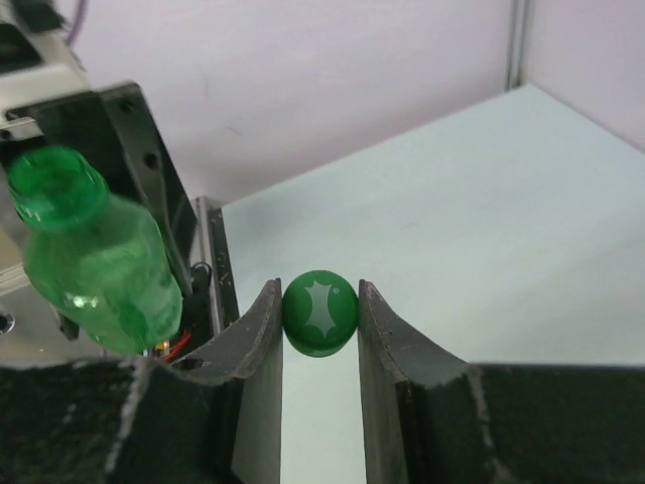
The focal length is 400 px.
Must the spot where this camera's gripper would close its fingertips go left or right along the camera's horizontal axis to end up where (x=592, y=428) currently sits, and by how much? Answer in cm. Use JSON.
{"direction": "right", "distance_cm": 2.2}

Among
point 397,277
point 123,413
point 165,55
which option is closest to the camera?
point 123,413

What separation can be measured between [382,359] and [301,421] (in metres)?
0.462

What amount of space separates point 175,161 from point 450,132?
0.558 meters

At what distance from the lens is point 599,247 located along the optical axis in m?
0.541

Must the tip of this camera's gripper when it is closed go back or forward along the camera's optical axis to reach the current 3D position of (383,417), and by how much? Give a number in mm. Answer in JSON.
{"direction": "back", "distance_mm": 81}

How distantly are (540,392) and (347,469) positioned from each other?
1.564ft

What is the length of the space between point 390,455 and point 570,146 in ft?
2.513

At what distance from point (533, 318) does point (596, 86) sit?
0.458m

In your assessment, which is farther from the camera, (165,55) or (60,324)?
(165,55)

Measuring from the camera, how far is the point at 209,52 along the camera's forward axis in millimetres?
674

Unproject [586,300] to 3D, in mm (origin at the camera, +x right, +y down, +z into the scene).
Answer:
(330, 72, 497)

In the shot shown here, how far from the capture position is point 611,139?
66.4 cm

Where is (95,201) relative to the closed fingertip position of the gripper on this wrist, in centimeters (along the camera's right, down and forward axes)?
(-9.3, -3.5, 1.0)

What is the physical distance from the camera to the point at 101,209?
0.537 ft

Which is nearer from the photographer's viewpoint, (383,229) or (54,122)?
(54,122)

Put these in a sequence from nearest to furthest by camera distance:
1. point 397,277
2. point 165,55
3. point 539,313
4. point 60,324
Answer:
point 60,324, point 539,313, point 397,277, point 165,55

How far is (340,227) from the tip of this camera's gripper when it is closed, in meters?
0.550

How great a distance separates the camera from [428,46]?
0.777m

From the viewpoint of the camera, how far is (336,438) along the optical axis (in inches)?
18.45

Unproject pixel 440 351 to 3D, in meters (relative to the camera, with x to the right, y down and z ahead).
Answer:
(0.024, 0.023, 0.083)

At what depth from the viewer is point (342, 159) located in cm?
82.5

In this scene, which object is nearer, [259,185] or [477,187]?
[477,187]

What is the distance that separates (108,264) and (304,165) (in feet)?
2.414

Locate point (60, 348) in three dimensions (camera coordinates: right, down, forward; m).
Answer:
(-0.460, 0.179, 0.674)

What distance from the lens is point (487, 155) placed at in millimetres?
720

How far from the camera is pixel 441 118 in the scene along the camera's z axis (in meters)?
0.835
